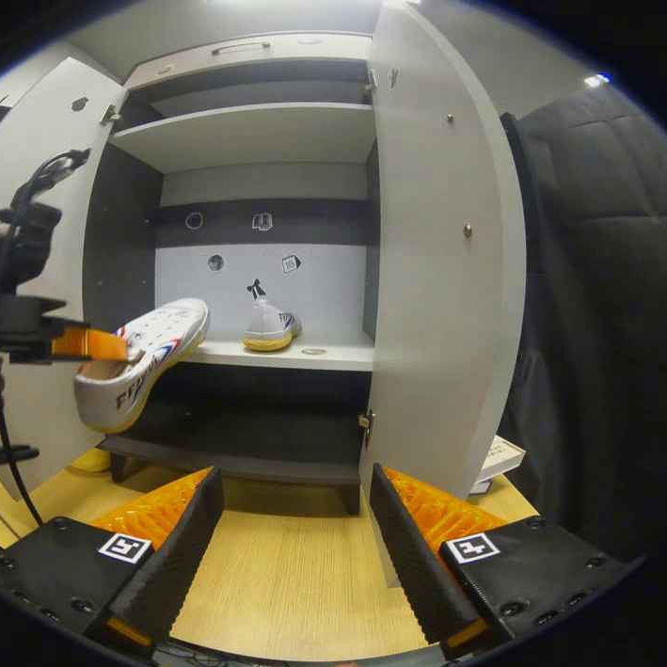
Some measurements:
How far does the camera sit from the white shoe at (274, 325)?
16.2 in.
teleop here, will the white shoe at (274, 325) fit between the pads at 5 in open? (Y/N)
Y.
